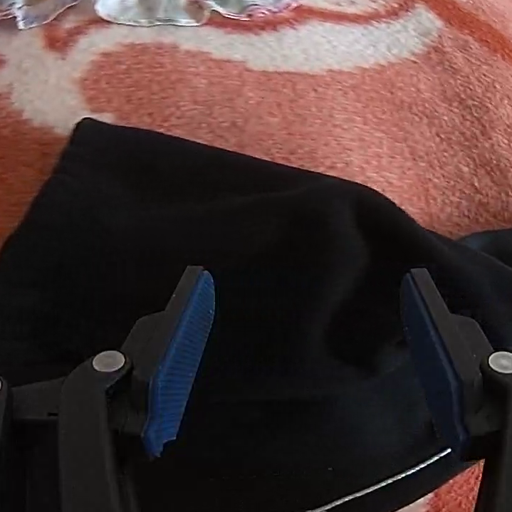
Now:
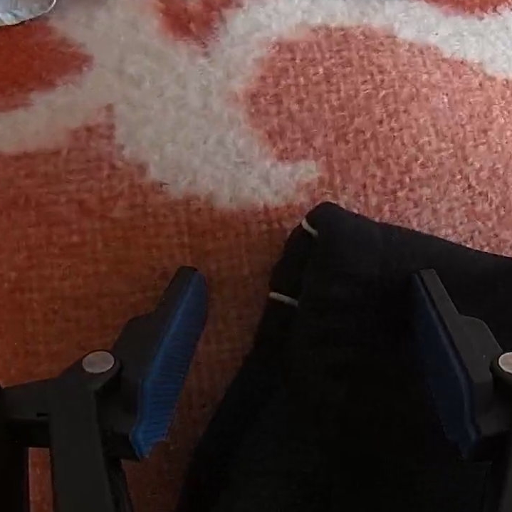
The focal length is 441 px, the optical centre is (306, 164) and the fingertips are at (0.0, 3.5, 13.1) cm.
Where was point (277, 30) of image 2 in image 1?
[103, 46]
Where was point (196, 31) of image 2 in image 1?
[60, 47]
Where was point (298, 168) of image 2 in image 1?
[101, 116]
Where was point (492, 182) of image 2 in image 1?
[230, 129]
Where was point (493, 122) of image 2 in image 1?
[242, 95]
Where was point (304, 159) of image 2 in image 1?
[105, 111]
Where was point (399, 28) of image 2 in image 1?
[183, 42]
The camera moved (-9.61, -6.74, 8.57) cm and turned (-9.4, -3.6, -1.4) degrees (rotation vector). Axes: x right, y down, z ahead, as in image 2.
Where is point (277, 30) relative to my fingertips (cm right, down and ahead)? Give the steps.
In image 1: (103, 46)
Lens distortion: too large to triangulate
Depth ≈ 14.9 cm
Right of the camera ≈ -1.0 cm
Down from the camera ≈ -4.7 cm
Offset = (right, down, depth) - fingertips = (-1.0, -4.7, 14.9) - (0.0, 3.5, 13.1) = (-1.0, -8.2, 1.8) cm
Between the fingers? no
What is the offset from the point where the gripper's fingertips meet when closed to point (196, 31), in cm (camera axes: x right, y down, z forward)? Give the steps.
In image 1: (60, 47)
Lens distortion: too large to triangulate
Depth ≈ 14.0 cm
Right of the camera ≈ -3.7 cm
Down from the camera ≈ -4.5 cm
Offset = (right, down, depth) - fingertips = (-3.7, -4.5, 14.0) - (0.0, 3.5, 13.1) = (-3.7, -8.0, 0.9) cm
Between the fingers? no
